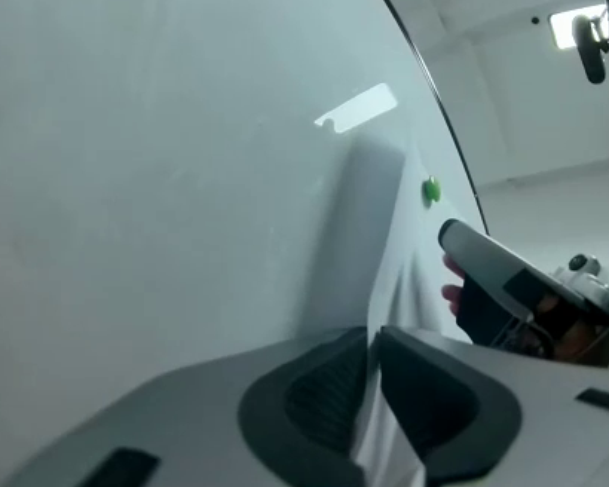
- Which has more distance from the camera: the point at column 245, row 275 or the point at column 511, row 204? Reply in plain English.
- The farther one is the point at column 511, row 204.
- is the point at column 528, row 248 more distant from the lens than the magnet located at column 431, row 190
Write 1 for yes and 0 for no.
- 1
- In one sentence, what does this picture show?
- A close-up view from a gripper holding a thin white sheet against a pale, shiny surface, with a person's hand and other equipment to the right.
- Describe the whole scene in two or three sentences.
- A gripper with two black fingertips pinches a hanging piece of thin white material in front of a large, pale, glossy surface. A small green object sits near the top of the white material, and a hand and another grey device are visible on the right. A bright light shines in the upper right corner.
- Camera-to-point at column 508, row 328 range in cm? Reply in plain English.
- 12.5 cm from the camera.
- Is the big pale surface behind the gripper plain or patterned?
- Plain, with faint smudges
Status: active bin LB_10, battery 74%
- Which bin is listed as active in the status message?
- LB_10
